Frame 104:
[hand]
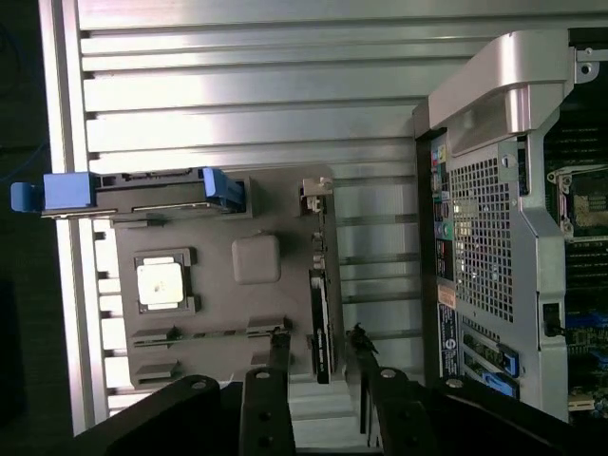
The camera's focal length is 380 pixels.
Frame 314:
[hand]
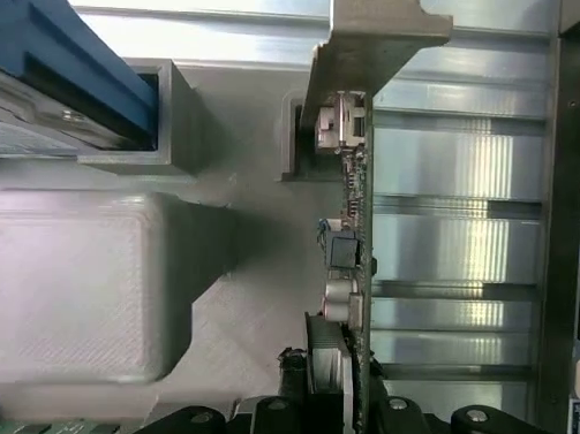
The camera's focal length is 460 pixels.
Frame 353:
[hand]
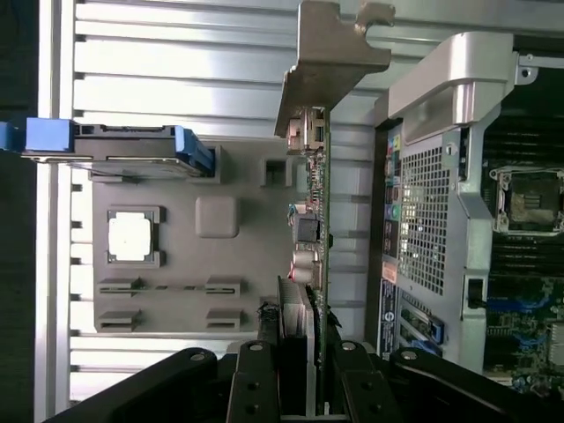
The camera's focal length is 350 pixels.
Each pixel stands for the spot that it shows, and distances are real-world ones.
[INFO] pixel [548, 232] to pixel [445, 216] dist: 21.9 centimeters
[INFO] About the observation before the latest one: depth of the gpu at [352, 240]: 12.6 centimeters
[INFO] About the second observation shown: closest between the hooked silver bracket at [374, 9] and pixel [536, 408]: the hooked silver bracket at [374, 9]
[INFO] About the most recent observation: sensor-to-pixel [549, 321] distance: 38.5 centimeters
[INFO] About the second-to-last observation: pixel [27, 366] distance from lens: 6.4 centimeters
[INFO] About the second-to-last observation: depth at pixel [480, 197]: 21.2 centimeters
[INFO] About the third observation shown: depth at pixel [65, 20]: 36.8 centimeters
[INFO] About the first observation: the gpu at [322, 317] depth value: 30.1 centimeters
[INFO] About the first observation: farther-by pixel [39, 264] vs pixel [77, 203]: 102.6 centimeters
